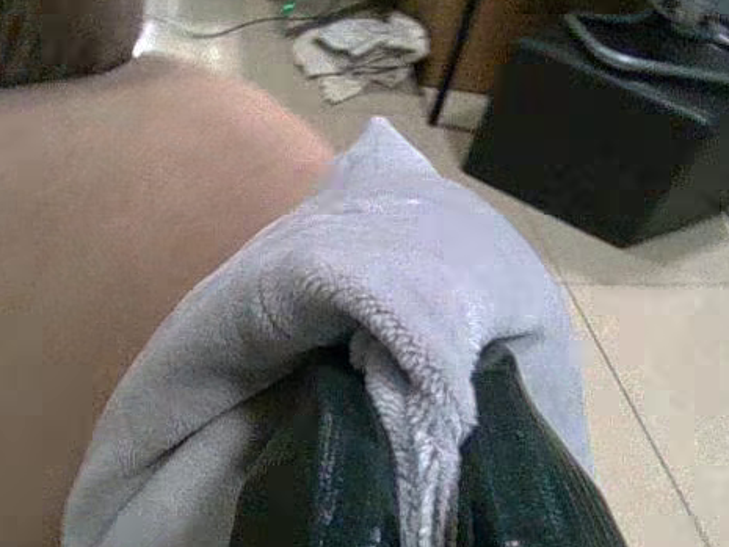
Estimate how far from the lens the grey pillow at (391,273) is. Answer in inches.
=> About 3.0 inches.
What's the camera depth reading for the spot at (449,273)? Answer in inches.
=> Somewhere near 3.2 inches.
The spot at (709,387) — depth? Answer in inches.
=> Looks like 42.6 inches.
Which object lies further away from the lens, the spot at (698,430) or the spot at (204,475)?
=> The spot at (698,430) is deeper.
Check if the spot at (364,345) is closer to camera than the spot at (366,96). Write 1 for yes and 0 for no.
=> 1
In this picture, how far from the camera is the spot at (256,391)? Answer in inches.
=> I'd estimate 3.8 inches.
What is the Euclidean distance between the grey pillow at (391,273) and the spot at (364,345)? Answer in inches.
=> Best guess: 0.4 inches.
